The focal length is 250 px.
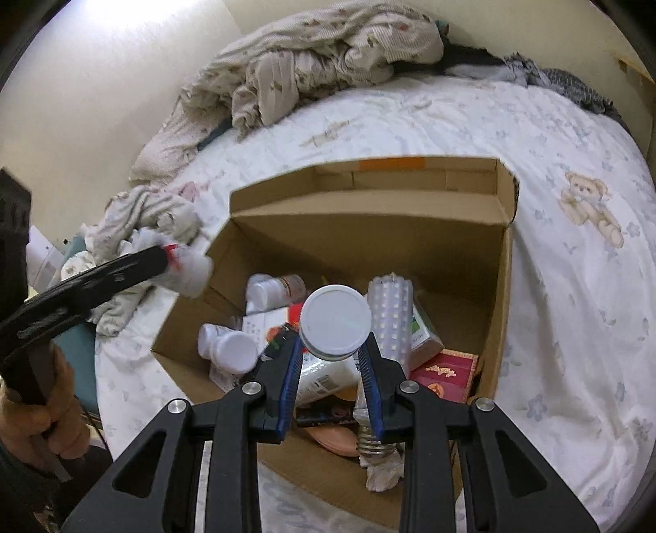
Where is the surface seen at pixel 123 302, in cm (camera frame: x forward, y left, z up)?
(43.6, 47.5, -6.9)

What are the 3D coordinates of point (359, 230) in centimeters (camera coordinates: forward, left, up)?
(20.3, -2.5, 3.4)

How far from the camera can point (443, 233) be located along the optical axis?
162 millimetres

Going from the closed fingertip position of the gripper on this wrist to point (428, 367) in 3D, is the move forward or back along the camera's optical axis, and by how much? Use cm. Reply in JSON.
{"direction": "forward", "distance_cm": 4.7}

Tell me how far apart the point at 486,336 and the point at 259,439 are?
20.1 cm

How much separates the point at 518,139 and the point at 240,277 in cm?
50.0

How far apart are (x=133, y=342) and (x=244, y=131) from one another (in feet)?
3.143

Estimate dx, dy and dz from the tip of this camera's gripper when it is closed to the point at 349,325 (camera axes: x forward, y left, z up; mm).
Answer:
(-36, -7, 17)

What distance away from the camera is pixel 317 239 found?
24.0 centimetres

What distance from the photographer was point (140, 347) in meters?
0.367

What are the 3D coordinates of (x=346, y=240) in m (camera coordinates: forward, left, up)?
(0.221, -0.015, 0.028)

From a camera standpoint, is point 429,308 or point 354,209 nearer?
point 354,209

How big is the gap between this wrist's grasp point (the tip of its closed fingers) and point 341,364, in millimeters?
34

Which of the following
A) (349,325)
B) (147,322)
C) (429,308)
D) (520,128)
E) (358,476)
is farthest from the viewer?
(147,322)

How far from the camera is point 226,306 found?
284 millimetres

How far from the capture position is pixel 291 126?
0.730m

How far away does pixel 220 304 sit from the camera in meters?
0.278

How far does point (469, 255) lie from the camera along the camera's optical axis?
166 mm

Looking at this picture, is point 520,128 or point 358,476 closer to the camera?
point 358,476

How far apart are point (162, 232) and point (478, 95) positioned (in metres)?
0.835

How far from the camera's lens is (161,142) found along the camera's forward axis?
3.348 feet

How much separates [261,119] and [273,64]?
239 mm

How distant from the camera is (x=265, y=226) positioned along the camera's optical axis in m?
0.259

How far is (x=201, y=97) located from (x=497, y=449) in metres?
1.513

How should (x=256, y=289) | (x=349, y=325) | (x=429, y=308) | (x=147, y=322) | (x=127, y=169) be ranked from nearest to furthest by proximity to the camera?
(x=349, y=325), (x=429, y=308), (x=256, y=289), (x=147, y=322), (x=127, y=169)

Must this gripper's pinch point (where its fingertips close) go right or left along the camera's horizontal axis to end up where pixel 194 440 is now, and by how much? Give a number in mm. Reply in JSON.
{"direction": "left", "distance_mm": 45}

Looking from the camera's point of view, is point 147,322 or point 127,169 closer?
point 147,322
